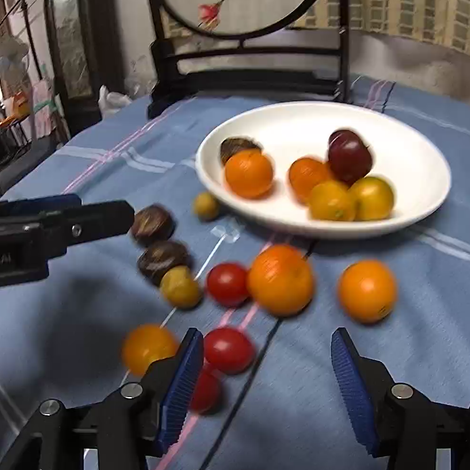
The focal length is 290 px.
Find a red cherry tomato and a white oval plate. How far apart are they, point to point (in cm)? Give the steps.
Red cherry tomato: at (228, 349), depth ≈ 15.5 cm
White oval plate: at (297, 130), depth ≈ 34.9 cm
Offset across the image ≈ 22.3 cm
Depth offset = 34.9 - 15.5 = 19.4 cm
Distance = sqrt(offset across the image^2 + depth offset^2) = sqrt(22.3^2 + 19.4^2) = 29.6 cm
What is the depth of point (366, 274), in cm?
17.0
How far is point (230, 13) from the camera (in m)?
0.781
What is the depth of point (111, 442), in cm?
5.2
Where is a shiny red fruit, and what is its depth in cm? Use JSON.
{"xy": [350, 160], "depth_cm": 21.4}
